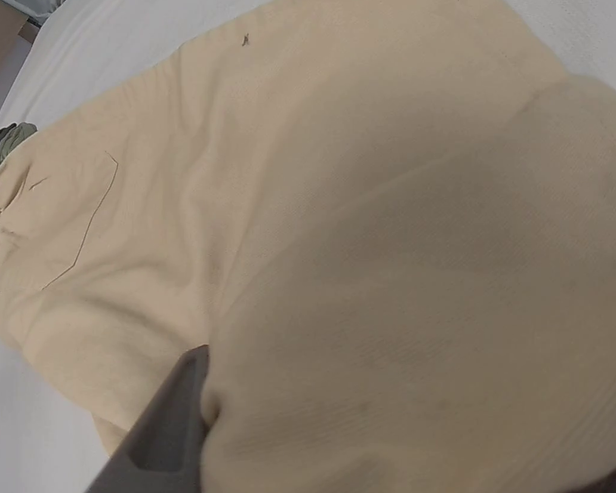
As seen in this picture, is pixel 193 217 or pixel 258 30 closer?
pixel 193 217

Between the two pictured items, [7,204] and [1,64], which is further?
[1,64]

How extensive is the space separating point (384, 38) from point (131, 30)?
346 millimetres

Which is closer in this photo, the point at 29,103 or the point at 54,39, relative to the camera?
the point at 29,103

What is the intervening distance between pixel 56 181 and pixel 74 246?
105mm

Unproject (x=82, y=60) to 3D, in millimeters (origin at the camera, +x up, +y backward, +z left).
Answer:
(289, -339, 342)

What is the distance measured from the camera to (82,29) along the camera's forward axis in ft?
1.352

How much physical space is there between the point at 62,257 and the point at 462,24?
258 millimetres

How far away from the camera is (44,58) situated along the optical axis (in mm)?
507

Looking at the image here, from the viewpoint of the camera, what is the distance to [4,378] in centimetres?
21.5

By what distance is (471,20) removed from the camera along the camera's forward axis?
108 mm

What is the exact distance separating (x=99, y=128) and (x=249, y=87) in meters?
0.144

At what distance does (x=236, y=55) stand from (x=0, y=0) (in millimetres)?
1475

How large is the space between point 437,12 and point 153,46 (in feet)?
0.866

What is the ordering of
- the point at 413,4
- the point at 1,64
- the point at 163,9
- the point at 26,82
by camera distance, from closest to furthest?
the point at 413,4, the point at 163,9, the point at 26,82, the point at 1,64

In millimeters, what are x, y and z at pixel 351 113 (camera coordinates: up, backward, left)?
(51, -116, -19)

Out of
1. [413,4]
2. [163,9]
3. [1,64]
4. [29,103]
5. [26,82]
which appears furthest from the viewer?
[1,64]

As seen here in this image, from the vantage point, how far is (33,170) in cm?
21.8

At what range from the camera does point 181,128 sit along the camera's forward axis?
16.0cm

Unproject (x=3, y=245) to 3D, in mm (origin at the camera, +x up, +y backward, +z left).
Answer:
(-12, -208, 291)

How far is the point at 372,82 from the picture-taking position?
0.120m

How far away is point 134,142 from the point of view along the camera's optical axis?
17.7cm

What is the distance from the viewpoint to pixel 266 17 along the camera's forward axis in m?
0.152
